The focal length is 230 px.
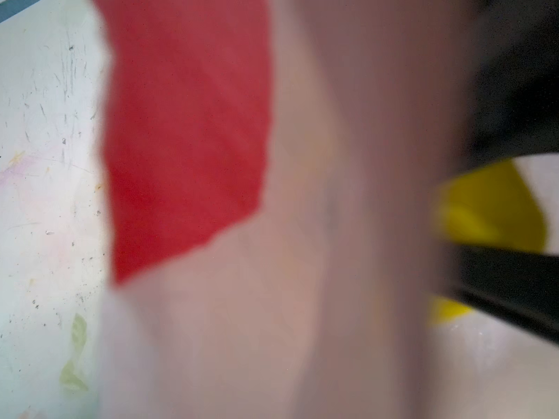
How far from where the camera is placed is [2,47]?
0.309m

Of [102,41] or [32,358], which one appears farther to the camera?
[102,41]

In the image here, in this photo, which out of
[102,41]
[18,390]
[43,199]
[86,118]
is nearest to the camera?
[18,390]

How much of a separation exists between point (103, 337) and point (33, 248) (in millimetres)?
120

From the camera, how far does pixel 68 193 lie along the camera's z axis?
227 mm

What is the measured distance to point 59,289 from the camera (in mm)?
197

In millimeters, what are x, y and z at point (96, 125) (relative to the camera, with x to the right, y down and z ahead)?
(-201, -86, 249)

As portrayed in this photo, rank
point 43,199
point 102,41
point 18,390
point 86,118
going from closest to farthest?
point 18,390
point 43,199
point 86,118
point 102,41

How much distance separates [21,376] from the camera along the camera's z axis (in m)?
0.177

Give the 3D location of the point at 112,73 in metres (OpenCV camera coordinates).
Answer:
(-0.194, -0.147, 0.268)

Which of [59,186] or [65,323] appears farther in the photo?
[59,186]

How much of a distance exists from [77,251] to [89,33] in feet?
0.864

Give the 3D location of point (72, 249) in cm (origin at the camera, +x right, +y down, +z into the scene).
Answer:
(-19.6, 3.6, 20.7)

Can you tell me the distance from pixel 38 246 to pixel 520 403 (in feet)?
1.294

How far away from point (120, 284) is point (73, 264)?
52mm

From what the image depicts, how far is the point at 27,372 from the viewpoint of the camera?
17.8 centimetres

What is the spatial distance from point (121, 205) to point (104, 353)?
0.123 m

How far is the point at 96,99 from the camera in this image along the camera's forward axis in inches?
10.21

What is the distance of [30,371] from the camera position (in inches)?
6.99

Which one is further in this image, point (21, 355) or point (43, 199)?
point (43, 199)

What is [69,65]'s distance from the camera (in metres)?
0.281

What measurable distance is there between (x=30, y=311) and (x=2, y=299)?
3.6 cm

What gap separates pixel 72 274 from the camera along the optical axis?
20.0cm
